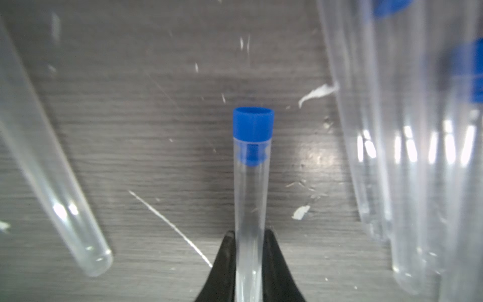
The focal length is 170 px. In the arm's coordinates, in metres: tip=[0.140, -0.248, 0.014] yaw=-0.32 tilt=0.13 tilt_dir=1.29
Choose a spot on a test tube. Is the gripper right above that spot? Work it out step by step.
Test tube: pixel (46, 181)
Spot straight below the gripper: (244, 231)
Offset right in the picture ≈ -0.113 m
Offset up in the picture ≈ 0.031 m
Picture right, in the arm's axes = (cos(yaw), sin(yaw)) = (cos(-0.32), sin(-0.32)) = (0.949, -0.315)
Picture up, in the arm's axes = (-sin(yaw), cos(yaw)) = (0.315, 0.949)
Move = offset right × picture right + offset up × picture up = -0.113 × (0.949, -0.315) + 0.031 × (0.315, 0.949) = (-0.097, 0.065) m
Goal = tip + move = (0.140, -0.248) + (-0.097, 0.065) = (0.043, -0.183) m
Distance to move = √((-0.097)² + 0.065²) = 0.117 m
Lined up (within 0.02 m)? 0.117 ≥ 0.02, so no
